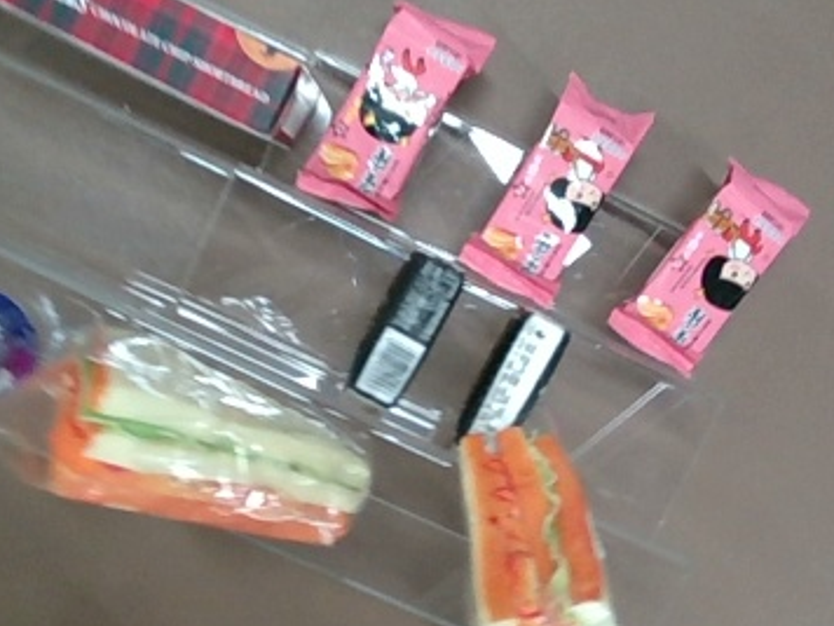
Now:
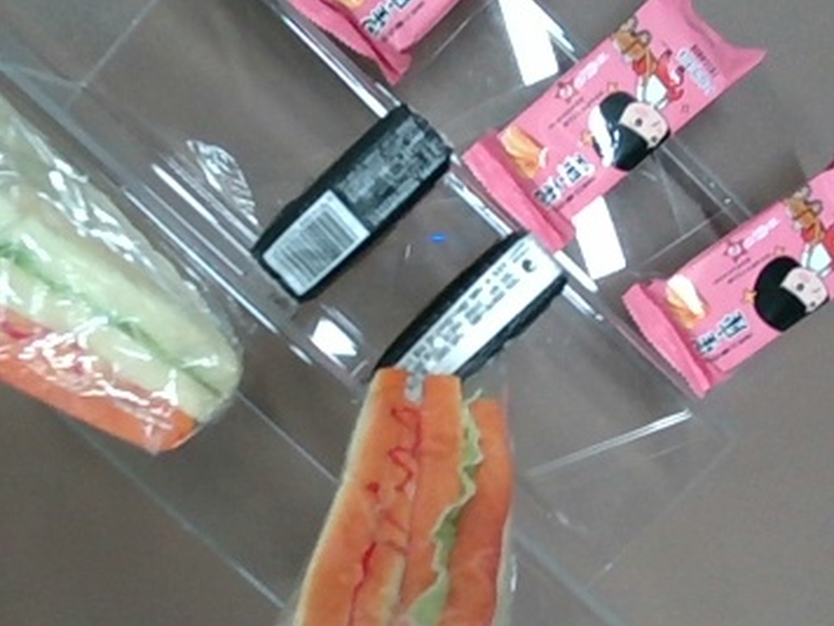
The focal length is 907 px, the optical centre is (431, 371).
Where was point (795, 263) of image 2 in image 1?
[725, 258]
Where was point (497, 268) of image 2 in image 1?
[519, 342]
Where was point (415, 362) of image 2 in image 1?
[483, 424]
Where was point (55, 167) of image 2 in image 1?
[214, 376]
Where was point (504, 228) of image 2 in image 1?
[509, 304]
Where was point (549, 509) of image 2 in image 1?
[602, 494]
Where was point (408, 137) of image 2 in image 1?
[431, 273]
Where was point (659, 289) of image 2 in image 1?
[633, 308]
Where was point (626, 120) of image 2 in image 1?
[570, 196]
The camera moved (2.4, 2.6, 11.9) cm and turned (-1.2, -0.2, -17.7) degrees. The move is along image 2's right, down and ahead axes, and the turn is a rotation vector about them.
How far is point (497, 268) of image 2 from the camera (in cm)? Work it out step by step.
In image 1: (519, 342)
Lens distortion: small
Corrected for the turn = (519, 342) rotated by (1.2, 0.2, 17.7) degrees = (530, 352)
Parallax in y = 352 - 268 = 84 px
Pixels from centre = 352 - 371 = -19 px
Depth = (focal length * move down - pixels from centre * move ahead) / parallax = (907 * 2.6 - (-19) * 11.9) / 84 = (2358.2 - (-226.1)) / 84 = 2584.3 / 84 = 30.8 cm
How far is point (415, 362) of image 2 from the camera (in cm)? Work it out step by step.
In image 1: (483, 424)
Lens distortion: small
Corrected for the turn = (483, 424) rotated by (1.2, 0.2, 17.7) degrees = (470, 419)
Parallax in y = 419 - 362 = 57 px
Pixels from centre = 419 - 371 = 48 px
Depth = (focal length * move down - pixels from centre * move ahead) / parallax = (907 * 2.6 - 48 * 11.9) / 57 = (2358.2 - 571.2) / 57 = 1787 / 57 = 31.4 cm
